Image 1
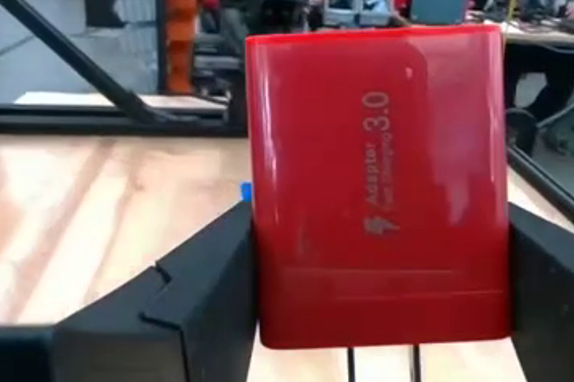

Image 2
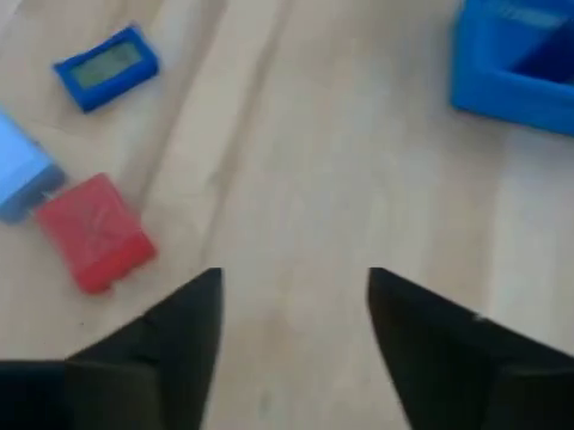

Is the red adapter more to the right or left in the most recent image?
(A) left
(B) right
(A) left
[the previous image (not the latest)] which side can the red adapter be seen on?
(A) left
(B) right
(B) right
